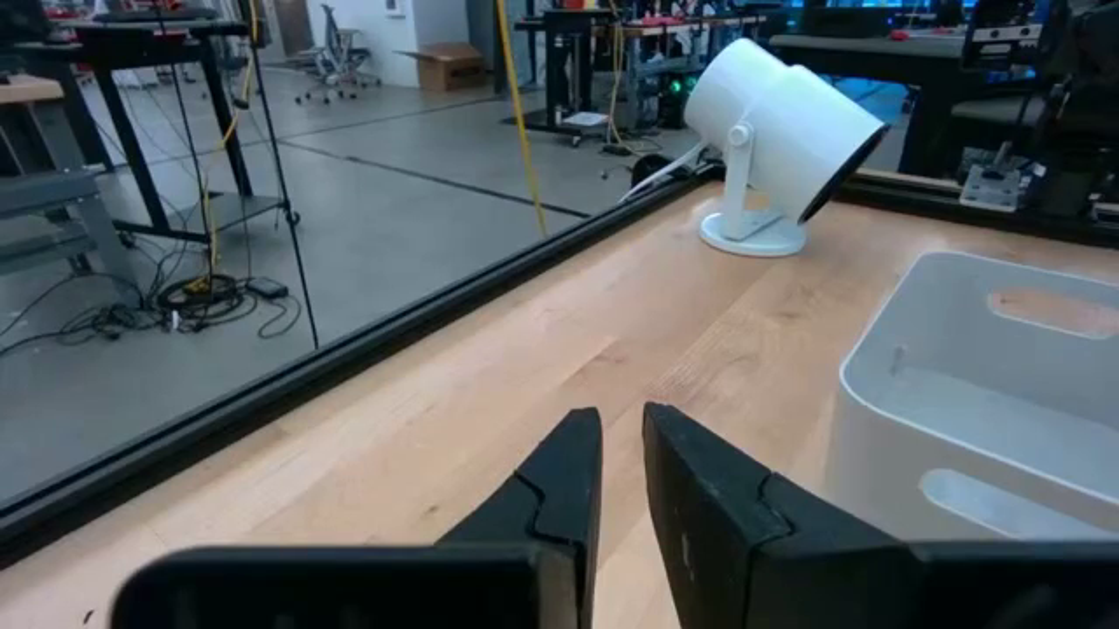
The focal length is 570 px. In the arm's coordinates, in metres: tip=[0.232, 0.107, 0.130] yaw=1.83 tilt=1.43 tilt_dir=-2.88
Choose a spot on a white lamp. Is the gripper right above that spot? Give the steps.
White lamp: at (794, 133)
Spot straight below the gripper: below the picture
Offset right in the picture ≈ 0.182 m
Offset up in the picture ≈ 0.406 m
Picture right, in the arm's axes = (cos(yaw), sin(yaw)) = (cos(1.83), sin(1.83)) = (-0.256, 0.967)
Picture up, in the arm's axes = (-sin(yaw), cos(yaw)) = (-0.967, -0.256)
Move = offset right × picture right + offset up × picture up = 0.182 × (-0.256, 0.967) + 0.406 × (-0.967, -0.256) = (-0.439, 0.072) m
Goal = tip + move = (0.232, 0.107) + (-0.439, 0.072) = (-0.207, 0.179) m
Distance to move = √((-0.439)² + 0.072²) = 0.445 m
Lined up (within 0.02 m)? 0.445 ≥ 0.02, so no
